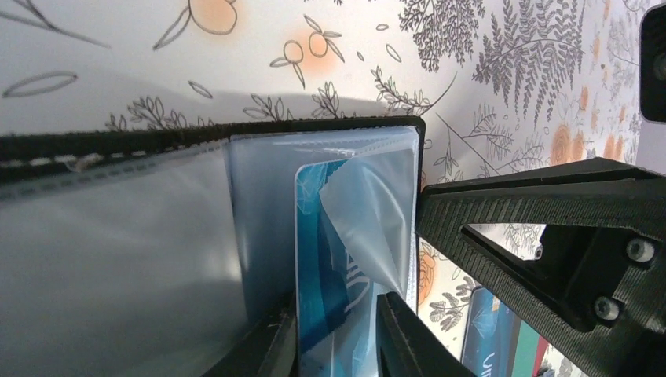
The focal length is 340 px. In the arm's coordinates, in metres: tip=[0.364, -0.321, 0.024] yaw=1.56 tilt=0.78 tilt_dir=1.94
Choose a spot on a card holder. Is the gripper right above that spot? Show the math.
Card holder: pixel (148, 236)
Spot straight below the gripper: (338, 308)
Error right in the picture ≈ -0.042 m
Error up in the picture ≈ 0.028 m
Picture right, in the arm's axes = (cos(yaw), sin(yaw)) = (cos(1.56), sin(1.56)) = (0.011, 1.000)
Picture up, in the arm's axes = (-sin(yaw), cos(yaw)) = (-1.000, 0.011)
Move = error right · picture right + error up · picture up = -0.042 · (0.011, 1.000) + 0.028 · (-1.000, 0.011) = (-0.028, -0.042) m
Target = tip + move = (0.364, -0.321) + (-0.028, -0.042) = (0.336, -0.363) m
Distance to move = √((-0.028)² + (-0.042)²) = 0.050 m
Lined up (within 0.02 m)? 0.050 ≥ 0.02, so no
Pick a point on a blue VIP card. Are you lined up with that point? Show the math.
Blue VIP card: pixel (334, 287)
Spot straight below the gripper: (338, 308)
Error right in the picture ≈ 0.000 m
Error up in the picture ≈ 0.007 m
Picture right, in the arm's axes = (cos(yaw), sin(yaw)) = (cos(1.56), sin(1.56)) = (0.011, 1.000)
Picture up, in the arm's axes = (-sin(yaw), cos(yaw)) = (-1.000, 0.011)
Move = error right · picture right + error up · picture up = 0.000 · (0.011, 1.000) + 0.007 · (-1.000, 0.011) = (-0.007, 0.000) m
Target = tip + move = (0.364, -0.321) + (-0.007, 0.000) = (0.357, -0.321) m
Distance to move = √((-0.007)² + 0.000²) = 0.007 m
Lined up (within 0.02 m)? 0.007 < 0.02, so yes
